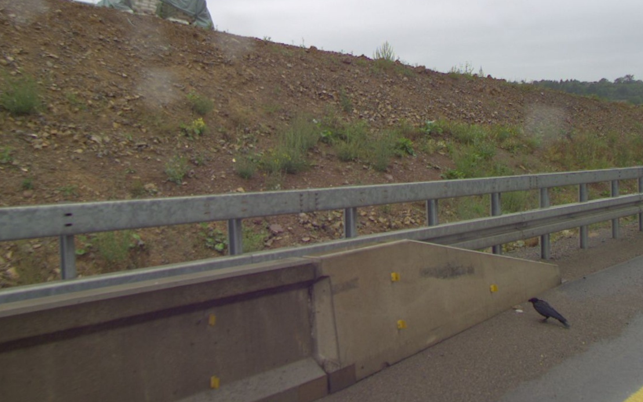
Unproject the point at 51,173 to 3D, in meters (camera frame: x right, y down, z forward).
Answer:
(-3.83, -0.37, 7.96)

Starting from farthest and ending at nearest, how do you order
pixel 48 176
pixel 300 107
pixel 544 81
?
pixel 544 81, pixel 300 107, pixel 48 176

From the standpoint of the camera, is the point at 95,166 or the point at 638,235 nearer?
the point at 95,166

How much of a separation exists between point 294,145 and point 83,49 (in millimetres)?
4977

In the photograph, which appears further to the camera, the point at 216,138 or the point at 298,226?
the point at 216,138

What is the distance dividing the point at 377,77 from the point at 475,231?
13.2 m

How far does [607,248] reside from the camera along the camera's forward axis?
8.93 meters

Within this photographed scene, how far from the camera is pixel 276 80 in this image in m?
15.2

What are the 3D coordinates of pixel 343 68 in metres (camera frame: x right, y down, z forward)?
(0.69, -4.10, 18.22)

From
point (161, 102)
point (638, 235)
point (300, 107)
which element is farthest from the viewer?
point (300, 107)

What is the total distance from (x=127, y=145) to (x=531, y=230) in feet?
20.9

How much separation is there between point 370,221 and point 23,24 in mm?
7962

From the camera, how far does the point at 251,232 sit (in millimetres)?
7820

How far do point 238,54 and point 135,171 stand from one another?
7434 mm

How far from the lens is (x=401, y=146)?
14.5 m

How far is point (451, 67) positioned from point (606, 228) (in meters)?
13.9

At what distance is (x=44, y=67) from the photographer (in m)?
10.4

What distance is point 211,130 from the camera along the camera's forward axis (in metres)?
11.5

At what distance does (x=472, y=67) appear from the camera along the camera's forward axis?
25.8 meters

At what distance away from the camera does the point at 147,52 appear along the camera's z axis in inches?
518

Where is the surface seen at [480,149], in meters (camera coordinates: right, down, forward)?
(4.43, -1.41, 16.37)

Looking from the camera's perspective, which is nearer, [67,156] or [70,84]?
[67,156]

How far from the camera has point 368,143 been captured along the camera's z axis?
13.7 metres
